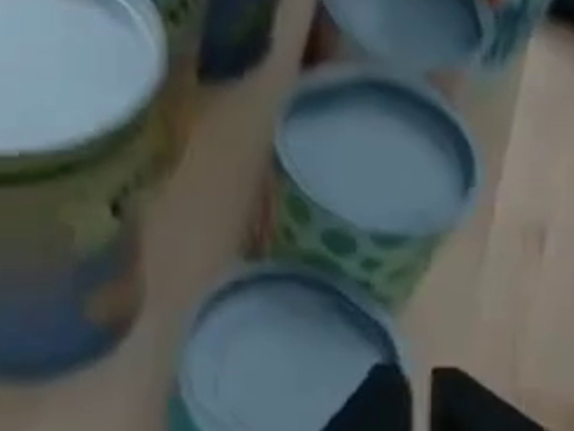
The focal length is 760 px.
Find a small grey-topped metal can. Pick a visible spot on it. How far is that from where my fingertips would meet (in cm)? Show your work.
Where the fingertips would meet: pixel (431, 410), depth ≈ 11.0 cm
Small grey-topped metal can: pixel (373, 179), depth ≈ 23.0 cm
Ahead = object depth - fingertip depth = 23.0 - 11.0 = 12.0 cm
Right of the fingertips ≈ -0.6 cm
Down from the fingertips ≈ -4.9 cm
Distance = sqrt(ahead^2 + right^2 + down^2) = sqrt(12.0^2 + (-0.6)^2 + (-4.9)^2) = 13.0 cm
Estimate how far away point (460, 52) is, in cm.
28.0
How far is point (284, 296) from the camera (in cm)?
23.1
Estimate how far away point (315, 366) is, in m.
0.222
